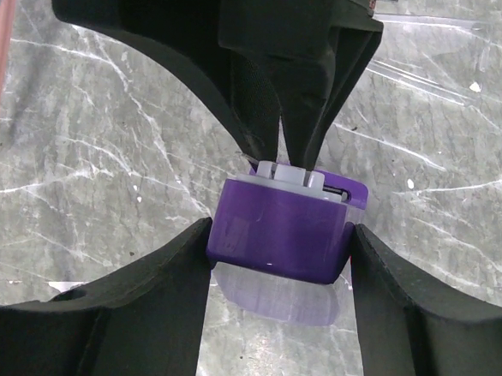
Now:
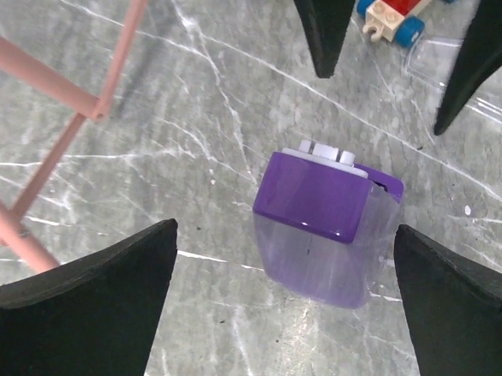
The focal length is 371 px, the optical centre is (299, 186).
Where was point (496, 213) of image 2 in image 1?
[437, 182]
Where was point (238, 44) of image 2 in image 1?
hidden
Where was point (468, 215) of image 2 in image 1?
[411, 188]
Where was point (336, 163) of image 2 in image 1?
moved
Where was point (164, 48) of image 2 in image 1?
[54, 56]
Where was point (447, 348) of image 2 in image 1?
on the gripper
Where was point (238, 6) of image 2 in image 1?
hidden
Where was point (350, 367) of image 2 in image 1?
[322, 366]
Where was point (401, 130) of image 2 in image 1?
hidden
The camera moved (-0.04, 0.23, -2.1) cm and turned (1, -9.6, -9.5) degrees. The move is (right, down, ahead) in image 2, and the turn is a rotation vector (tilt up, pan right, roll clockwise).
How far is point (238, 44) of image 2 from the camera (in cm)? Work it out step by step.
Match in image 1: hidden, so can't triangulate
Estimated depth ≈ 37.5 cm
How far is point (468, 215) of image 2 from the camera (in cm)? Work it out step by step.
Match in image 1: (411, 188)
Lens distortion: small
Without the rotation = (411, 188) rotated by (-1, 9.6, 9.5) degrees = (480, 220)
Shift in x = 480 − 468 = 12 px
Pixels from centre = 480 − 299 = 181 px
Depth = (focal length × move right − pixels from centre × move ahead) ÷ shift = (371 × (-0.04) − 181 × (-2.1)) ÷ 12 = (-14.84 − (-380.1)) ÷ 12 = 365.26 ÷ 12 = 30.4 cm
